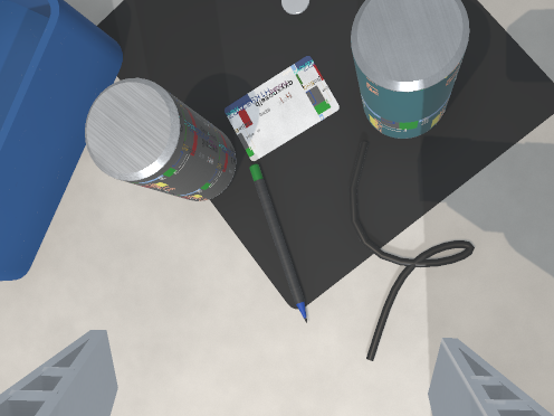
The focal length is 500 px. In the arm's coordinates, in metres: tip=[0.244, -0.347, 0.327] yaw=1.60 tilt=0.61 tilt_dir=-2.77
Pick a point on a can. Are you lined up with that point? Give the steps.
Can: pixel (408, 54)
Where the gripper would land, going straight down: (364, 284)
Error right in the image ≈ 0.028 m
Error up in the image ≈ 0.136 m
Image right, in the arm's axes = (cos(yaw), sin(yaw)) = (cos(1.60), sin(1.60)) = (-0.029, 1.000)
Image up, in the arm's axes = (-sin(yaw), cos(yaw)) = (-1.000, -0.029)
Move = error right × image right + error up × image up = 0.028 × (-0.029, 1.000) + 0.136 × (-1.000, -0.029) = (-0.137, 0.024) m
Goal = tip + move = (0.244, -0.347) + (-0.137, 0.024) = (0.107, -0.323) m
Length of the move = √((-0.137)² + 0.024²) = 0.139 m
Lined up (within 0.02 m)? 0.139 ≥ 0.02, so no
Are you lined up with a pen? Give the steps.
Pen: pixel (278, 239)
Where the gripper would land, going straight down: (364, 284)
Error right in the image ≈ -0.070 m
Error up in the image ≈ 0.035 m
Image right, in the arm's axes = (cos(yaw), sin(yaw)) = (cos(1.60), sin(1.60)) = (-0.029, 1.000)
Image up, in the arm's axes = (-sin(yaw), cos(yaw)) = (-1.000, -0.029)
Move = error right × image right + error up × image up = -0.070 × (-0.029, 1.000) + 0.035 × (-1.000, -0.029) = (-0.033, -0.071) m
Goal = tip + move = (0.244, -0.347) + (-0.033, -0.071) = (0.211, -0.418) m
Length of the move = √((-0.033)² + (-0.071)²) = 0.078 m
Lined up (within 0.02 m)? 0.078 ≥ 0.02, so no
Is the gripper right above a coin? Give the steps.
Coin: pixel (295, 0)
Where the gripper would land, going straight down: (364, 284)
Error right in the image ≈ -0.062 m
Error up in the image ≈ 0.236 m
Image right, in the arm's axes = (cos(yaw), sin(yaw)) = (cos(1.60), sin(1.60)) = (-0.029, 1.000)
Image up, in the arm's axes = (-sin(yaw), cos(yaw)) = (-1.000, -0.029)
Move = error right × image right + error up × image up = -0.062 × (-0.029, 1.000) + 0.236 × (-1.000, -0.029) = (-0.234, -0.069) m
Goal = tip + move = (0.244, -0.347) + (-0.234, -0.069) = (0.010, -0.416) m
Length of the move = √((-0.234)² + (-0.069)²) = 0.244 m
Lined up (within 0.02 m)? 0.244 ≥ 0.02, so no
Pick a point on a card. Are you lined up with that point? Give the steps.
Card: pixel (282, 109)
Where the gripper would land, going straight down: (364, 284)
Error right in the image ≈ -0.072 m
Error up in the image ≈ 0.145 m
Image right, in the arm's axes = (cos(yaw), sin(yaw)) = (cos(1.60), sin(1.60)) = (-0.029, 1.000)
Image up, in the arm's axes = (-sin(yaw), cos(yaw)) = (-1.000, -0.029)
Move = error right × image right + error up × image up = -0.072 × (-0.029, 1.000) + 0.145 × (-1.000, -0.029) = (-0.143, -0.076) m
Goal = tip + move = (0.244, -0.347) + (-0.143, -0.076) = (0.101, -0.423) m
Length of the move = √((-0.143)² + (-0.076)²) = 0.162 m
Lined up (within 0.02 m)? 0.162 ≥ 0.02, so no
